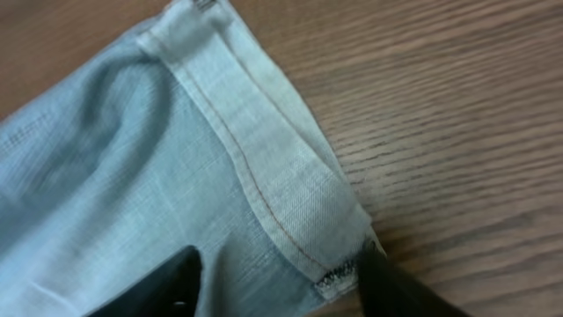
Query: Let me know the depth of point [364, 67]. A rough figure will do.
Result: Approximately 16 cm.
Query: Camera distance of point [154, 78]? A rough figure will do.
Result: About 17 cm from the camera.
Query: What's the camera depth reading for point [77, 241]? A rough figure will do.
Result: 16 cm or so.
